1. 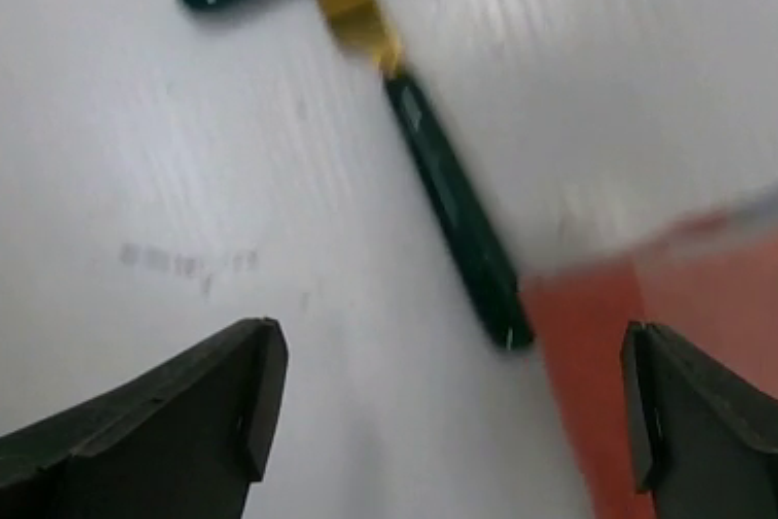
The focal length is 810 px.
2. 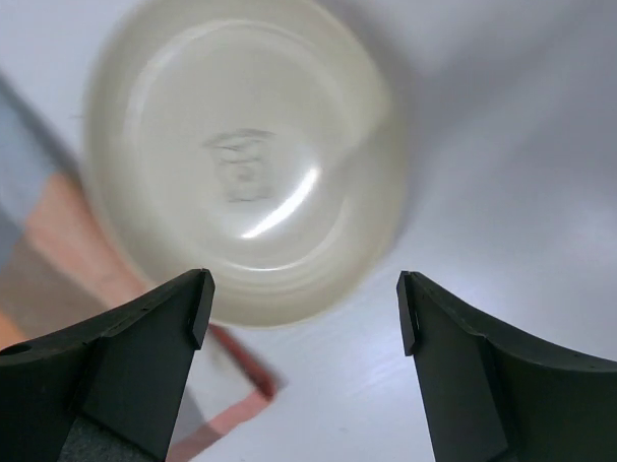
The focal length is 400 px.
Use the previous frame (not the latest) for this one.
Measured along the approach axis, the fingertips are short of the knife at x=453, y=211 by 2.5 inches.
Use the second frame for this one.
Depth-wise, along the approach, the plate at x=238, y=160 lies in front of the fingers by 4.3 inches.
